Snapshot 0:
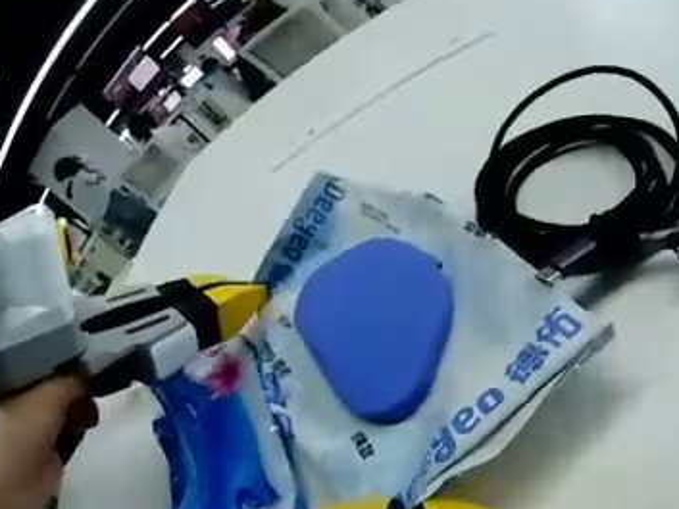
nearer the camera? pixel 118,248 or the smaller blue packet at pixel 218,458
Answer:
The smaller blue packet at pixel 218,458.
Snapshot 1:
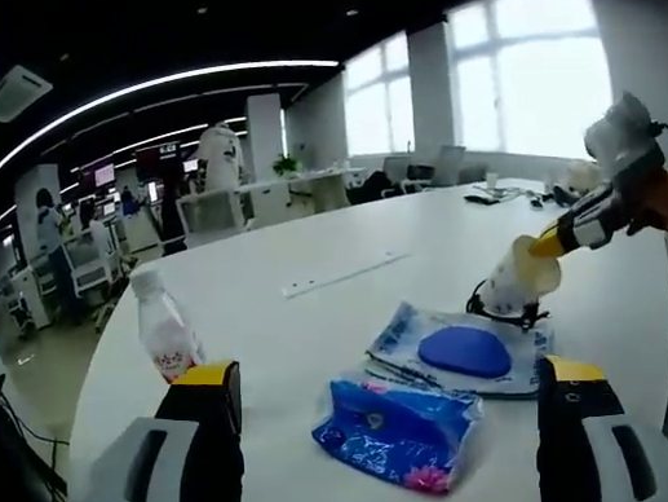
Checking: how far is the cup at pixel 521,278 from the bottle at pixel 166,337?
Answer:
353 mm.
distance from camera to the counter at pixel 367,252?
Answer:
650 mm.
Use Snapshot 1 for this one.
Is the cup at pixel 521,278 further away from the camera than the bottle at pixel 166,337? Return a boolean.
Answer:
True
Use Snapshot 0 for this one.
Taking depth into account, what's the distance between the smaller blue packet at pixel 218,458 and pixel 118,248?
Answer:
4245 mm.
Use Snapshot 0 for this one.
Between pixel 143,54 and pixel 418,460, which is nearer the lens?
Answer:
Pixel 418,460.
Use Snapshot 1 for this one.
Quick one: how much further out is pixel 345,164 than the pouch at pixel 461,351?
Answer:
3405 mm.
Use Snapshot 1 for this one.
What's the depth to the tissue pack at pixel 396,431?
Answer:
195 mm.
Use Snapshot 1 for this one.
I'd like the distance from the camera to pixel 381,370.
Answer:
288 mm.
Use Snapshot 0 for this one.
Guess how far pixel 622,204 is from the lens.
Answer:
127 mm.
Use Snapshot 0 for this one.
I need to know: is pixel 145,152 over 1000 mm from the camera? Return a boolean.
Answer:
True
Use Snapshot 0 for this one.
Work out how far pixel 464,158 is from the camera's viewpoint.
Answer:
240 mm.
